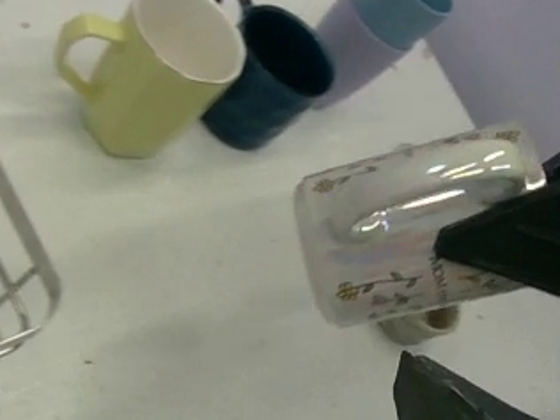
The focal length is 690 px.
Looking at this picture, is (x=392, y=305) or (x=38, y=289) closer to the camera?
(x=392, y=305)

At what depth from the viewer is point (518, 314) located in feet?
2.403

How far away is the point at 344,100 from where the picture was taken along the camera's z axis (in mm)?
731

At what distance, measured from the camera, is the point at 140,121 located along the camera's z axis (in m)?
0.475

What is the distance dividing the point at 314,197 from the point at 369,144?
1.252ft

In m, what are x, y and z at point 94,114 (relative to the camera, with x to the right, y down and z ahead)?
(-0.131, -0.067, 0.489)

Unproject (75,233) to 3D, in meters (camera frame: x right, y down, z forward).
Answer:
(-0.138, 0.016, 0.459)

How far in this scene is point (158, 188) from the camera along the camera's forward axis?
52.3 cm

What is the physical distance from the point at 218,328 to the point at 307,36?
26.0 centimetres

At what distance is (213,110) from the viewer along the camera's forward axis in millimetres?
573

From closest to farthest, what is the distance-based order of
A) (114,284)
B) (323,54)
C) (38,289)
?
(38,289)
(114,284)
(323,54)

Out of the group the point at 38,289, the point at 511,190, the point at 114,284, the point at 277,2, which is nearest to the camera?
the point at 511,190

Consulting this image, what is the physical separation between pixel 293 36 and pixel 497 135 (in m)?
0.297

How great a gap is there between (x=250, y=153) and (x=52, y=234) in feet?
0.691

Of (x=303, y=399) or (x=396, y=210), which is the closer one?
(x=396, y=210)

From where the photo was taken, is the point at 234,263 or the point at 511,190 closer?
the point at 511,190

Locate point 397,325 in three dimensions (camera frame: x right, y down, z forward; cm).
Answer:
(9.9, 9.8, 58.6)

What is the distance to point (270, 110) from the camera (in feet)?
1.820

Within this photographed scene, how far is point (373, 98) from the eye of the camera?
766mm

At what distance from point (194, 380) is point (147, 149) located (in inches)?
6.76

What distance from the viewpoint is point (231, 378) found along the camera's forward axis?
1.566ft

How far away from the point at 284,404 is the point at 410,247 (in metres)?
0.210

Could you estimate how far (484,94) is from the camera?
91.3 centimetres
